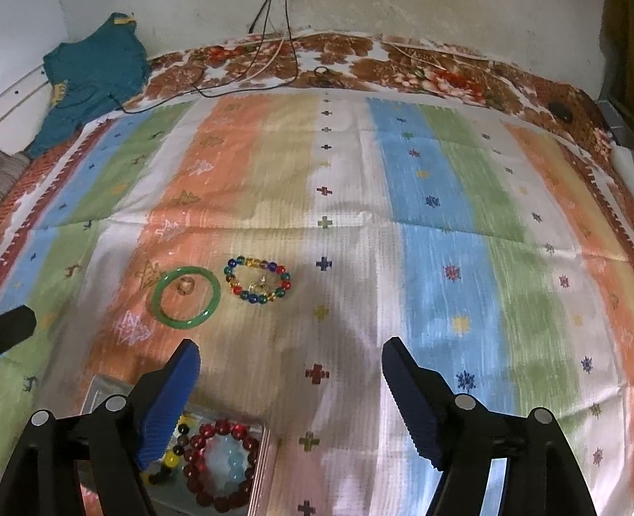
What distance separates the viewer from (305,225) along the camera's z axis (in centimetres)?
33.2

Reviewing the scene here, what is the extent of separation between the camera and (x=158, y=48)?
0.756 meters

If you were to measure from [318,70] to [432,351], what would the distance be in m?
0.704

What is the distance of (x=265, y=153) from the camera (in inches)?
16.86

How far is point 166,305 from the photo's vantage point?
0.273m

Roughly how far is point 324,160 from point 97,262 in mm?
344

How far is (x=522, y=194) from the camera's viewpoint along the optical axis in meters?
0.392

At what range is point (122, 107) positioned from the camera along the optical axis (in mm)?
612

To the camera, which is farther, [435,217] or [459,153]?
[459,153]

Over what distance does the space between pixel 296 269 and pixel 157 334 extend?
0.519 ft

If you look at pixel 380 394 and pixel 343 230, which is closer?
pixel 380 394

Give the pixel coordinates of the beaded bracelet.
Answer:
(258,280)

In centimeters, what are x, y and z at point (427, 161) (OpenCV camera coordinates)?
(17.4, -15.1, 42.2)

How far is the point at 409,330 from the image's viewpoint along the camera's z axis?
0.259 metres

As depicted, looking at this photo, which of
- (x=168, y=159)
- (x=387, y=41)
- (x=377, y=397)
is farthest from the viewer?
(x=387, y=41)

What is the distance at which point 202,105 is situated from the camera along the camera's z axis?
549 millimetres

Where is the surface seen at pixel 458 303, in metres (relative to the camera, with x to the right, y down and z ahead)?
(0.146, 0.045, 0.275)

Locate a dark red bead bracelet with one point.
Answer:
(220,461)

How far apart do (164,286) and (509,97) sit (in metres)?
0.930
